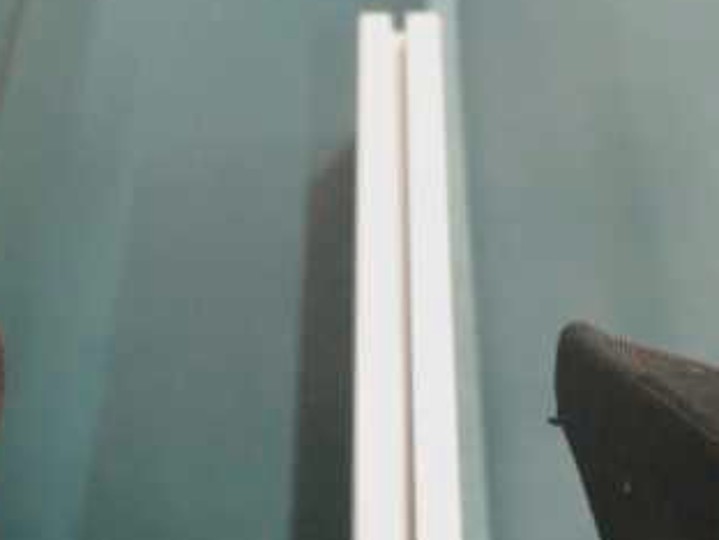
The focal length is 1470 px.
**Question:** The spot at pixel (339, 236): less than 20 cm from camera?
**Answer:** No

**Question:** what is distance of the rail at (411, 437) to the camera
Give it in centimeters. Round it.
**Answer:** Approx. 42 cm

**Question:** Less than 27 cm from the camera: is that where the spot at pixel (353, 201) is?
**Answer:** No

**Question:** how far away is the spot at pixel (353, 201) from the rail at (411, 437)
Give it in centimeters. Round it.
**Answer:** Approx. 9 cm

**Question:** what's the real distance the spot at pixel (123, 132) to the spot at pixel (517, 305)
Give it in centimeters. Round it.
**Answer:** Approx. 15 cm

